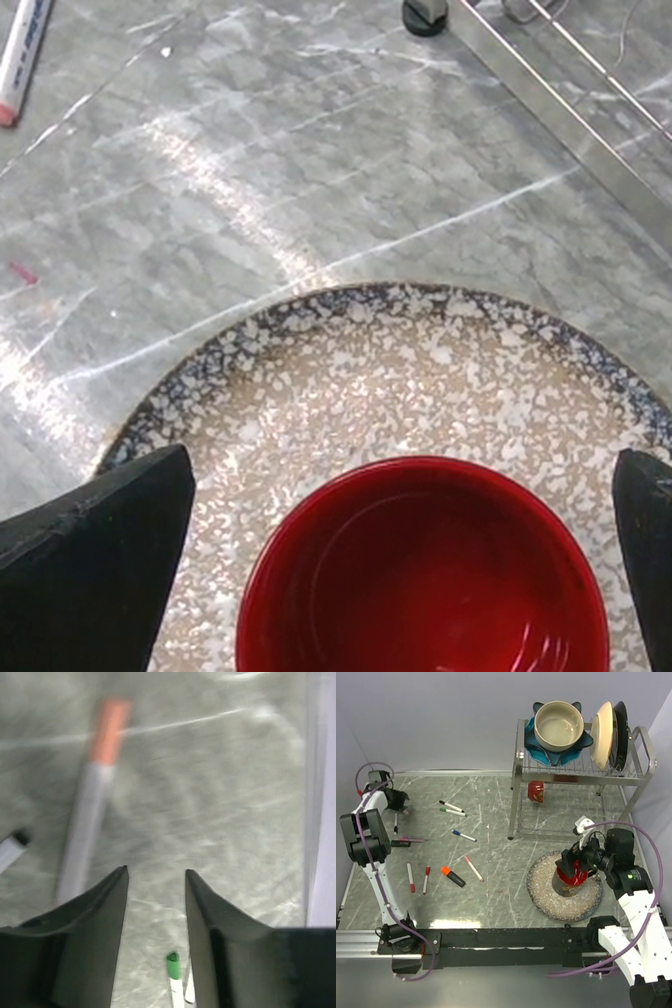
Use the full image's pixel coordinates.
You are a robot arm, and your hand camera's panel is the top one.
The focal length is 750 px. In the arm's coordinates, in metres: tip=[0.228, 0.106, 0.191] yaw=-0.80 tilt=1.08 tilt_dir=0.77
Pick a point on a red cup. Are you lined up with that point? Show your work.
Red cup: pixel (423, 654)
Spot straight below the gripper: (415, 500)
Offset right in the image ≈ 0.003 m
Offset up in the image ≈ -0.060 m
Image right, in the arm's axes = (cos(yaw), sin(yaw)) = (cos(-0.80), sin(-0.80)) = (0.697, -0.717)
Image up, in the arm's axes = (-sin(yaw), cos(yaw)) = (0.717, 0.697)
Move = offset right · image right + offset up · image up = 0.003 · (0.697, -0.717) + (-0.060) · (0.717, 0.697) = (-0.041, -0.044) m
Target = tip + move = (0.228, 0.106) + (-0.041, -0.044) = (0.187, 0.062) m
Distance to move = √((-0.041)² + (-0.044)²) = 0.060 m
Lined up (within 0.02 m)? 0.060 ≥ 0.02, so no
